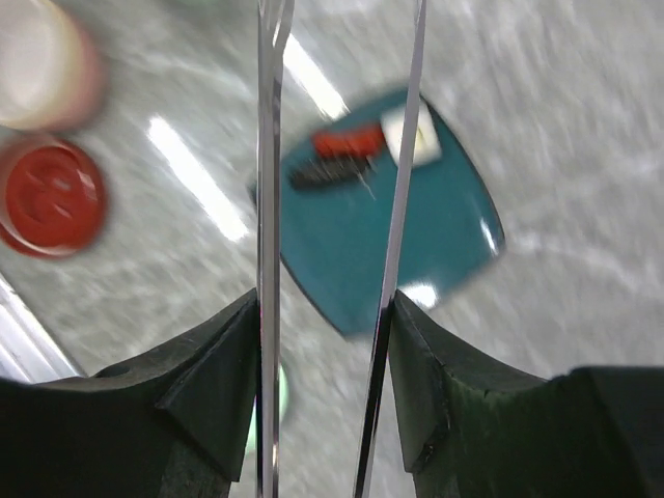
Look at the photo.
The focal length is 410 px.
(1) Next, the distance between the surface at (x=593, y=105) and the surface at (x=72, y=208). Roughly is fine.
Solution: Looks like 20 inches.
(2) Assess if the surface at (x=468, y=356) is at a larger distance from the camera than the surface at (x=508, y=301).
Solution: No.
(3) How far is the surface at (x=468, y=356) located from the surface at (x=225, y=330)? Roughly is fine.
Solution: Straight line: 2 inches.
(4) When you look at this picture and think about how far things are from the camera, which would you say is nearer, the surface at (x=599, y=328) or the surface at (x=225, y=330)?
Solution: The closer one is the surface at (x=225, y=330).
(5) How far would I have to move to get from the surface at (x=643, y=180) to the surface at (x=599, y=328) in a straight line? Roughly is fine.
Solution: Close to 6 inches.
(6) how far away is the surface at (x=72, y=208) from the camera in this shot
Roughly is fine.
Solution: About 16 inches from the camera.
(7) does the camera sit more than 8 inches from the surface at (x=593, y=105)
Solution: Yes.
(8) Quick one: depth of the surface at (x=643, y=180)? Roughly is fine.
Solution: 14 inches.
